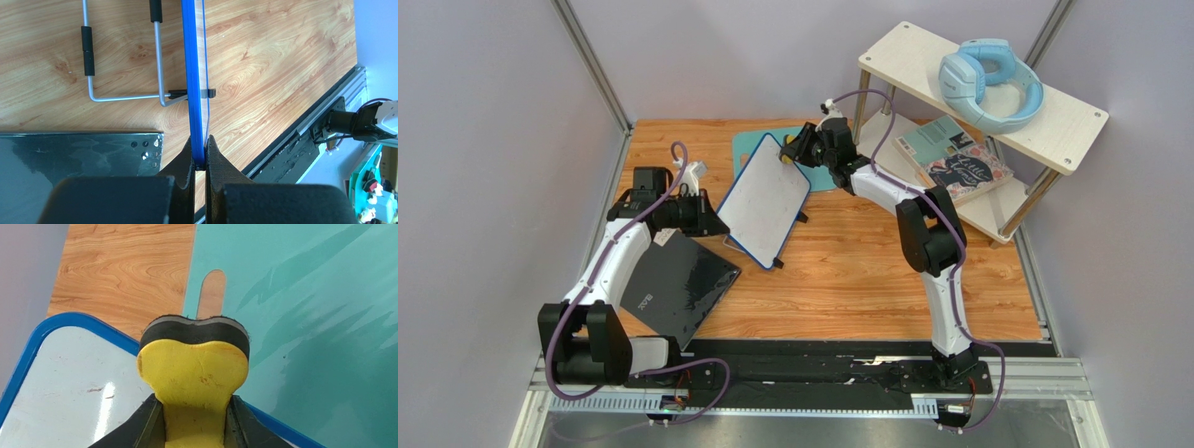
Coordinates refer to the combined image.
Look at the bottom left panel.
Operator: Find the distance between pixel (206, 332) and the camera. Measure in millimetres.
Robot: I'd estimate 115 millimetres.
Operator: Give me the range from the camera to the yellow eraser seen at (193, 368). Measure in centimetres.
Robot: Maybe 11.4 centimetres.
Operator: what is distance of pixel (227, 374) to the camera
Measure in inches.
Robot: I'd estimate 4.5 inches.
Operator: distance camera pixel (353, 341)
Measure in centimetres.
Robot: The depth is 23.2 centimetres.
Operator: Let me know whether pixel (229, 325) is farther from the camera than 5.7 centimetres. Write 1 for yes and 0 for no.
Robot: 1
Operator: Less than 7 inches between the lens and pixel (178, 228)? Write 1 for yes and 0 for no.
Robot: 0
